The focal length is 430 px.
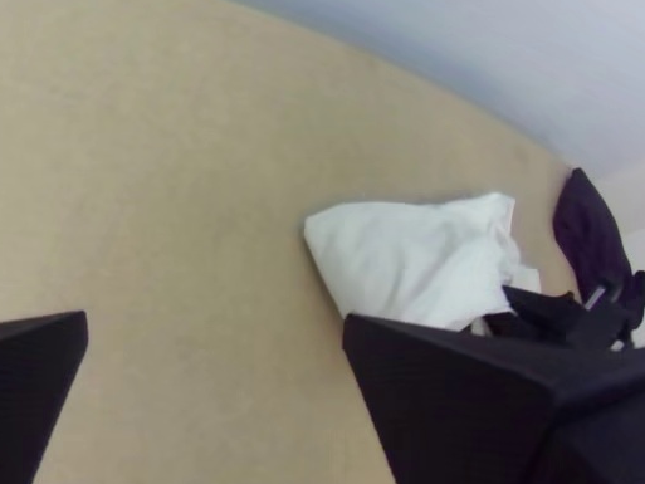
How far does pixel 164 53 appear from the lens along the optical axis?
0.31 meters

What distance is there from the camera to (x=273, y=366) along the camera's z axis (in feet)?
1.01

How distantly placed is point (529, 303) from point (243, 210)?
0.23 meters

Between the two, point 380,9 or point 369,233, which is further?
point 380,9

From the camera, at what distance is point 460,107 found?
530 millimetres

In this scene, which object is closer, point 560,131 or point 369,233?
point 369,233

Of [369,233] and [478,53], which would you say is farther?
[478,53]

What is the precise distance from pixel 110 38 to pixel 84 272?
0.19 metres

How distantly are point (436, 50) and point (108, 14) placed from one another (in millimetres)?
385

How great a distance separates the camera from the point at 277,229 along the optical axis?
0.33m

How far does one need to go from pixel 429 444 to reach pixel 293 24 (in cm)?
41.4

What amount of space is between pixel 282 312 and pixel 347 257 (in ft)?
0.21

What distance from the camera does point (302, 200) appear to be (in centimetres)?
35.2

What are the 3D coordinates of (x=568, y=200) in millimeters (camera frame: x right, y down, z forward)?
(402, -57, 614)

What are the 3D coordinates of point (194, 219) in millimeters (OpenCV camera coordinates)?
(-90, -16, 297)

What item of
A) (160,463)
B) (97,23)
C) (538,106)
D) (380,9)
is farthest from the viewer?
(538,106)

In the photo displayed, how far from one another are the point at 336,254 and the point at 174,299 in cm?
12.0

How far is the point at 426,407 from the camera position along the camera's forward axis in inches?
3.14

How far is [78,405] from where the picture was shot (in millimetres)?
226

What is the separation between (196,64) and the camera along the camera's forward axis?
0.33m

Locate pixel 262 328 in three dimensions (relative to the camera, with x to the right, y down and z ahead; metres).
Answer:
(-0.042, 0.063, 0.309)

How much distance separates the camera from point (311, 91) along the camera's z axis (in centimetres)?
38.7

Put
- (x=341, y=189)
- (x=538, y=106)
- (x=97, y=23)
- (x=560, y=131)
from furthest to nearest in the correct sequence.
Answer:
1. (x=560, y=131)
2. (x=538, y=106)
3. (x=341, y=189)
4. (x=97, y=23)
